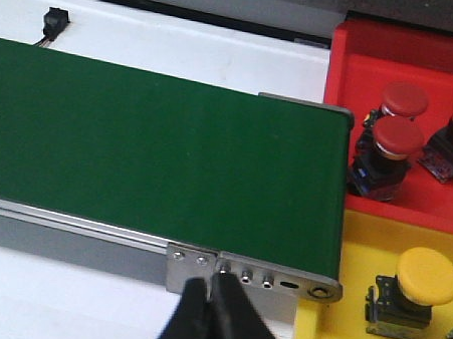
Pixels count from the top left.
To be horizontally centred in the wrist-camera photo, does the red button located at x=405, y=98 need to move right or left?
Left.
Check this for me: is the red button narrower than 7 centimetres? Return a boolean.
True
